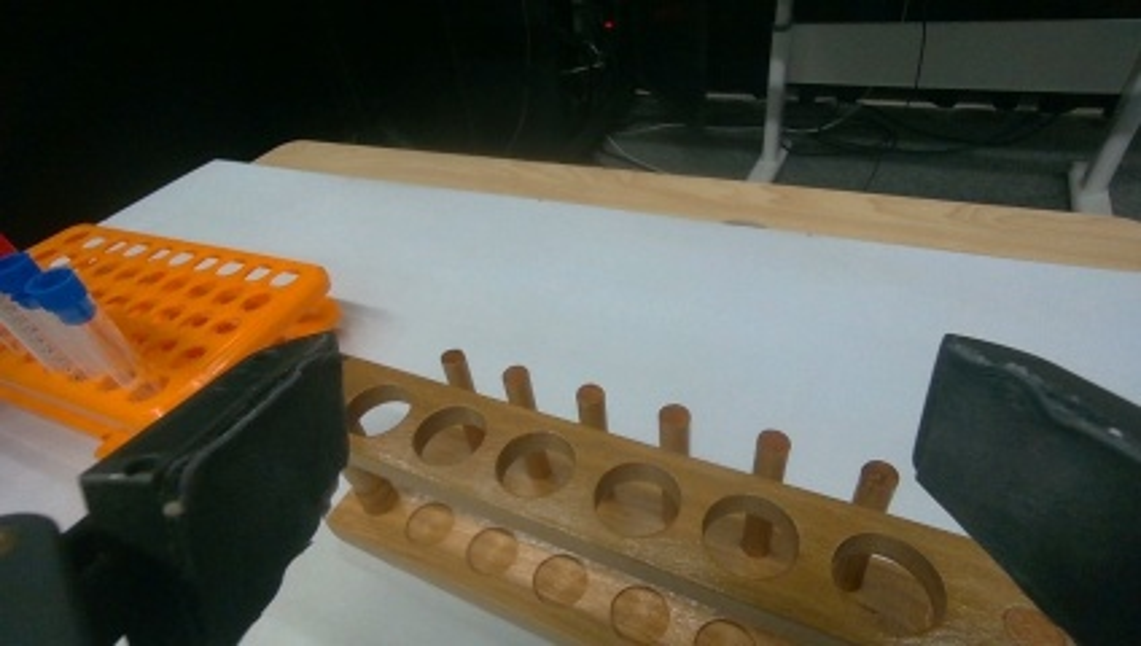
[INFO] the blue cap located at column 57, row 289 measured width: 0.016 m
